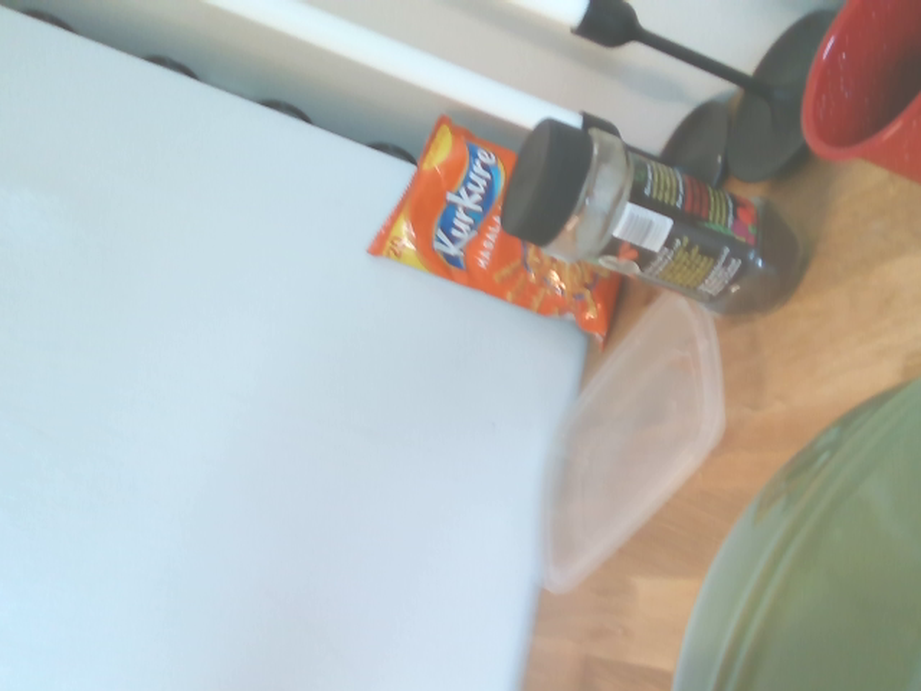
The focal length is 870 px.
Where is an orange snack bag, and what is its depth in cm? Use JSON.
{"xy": [442, 229], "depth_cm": 67.0}
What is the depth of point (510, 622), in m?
0.656
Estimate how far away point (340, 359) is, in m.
0.677
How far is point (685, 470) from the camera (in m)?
0.488
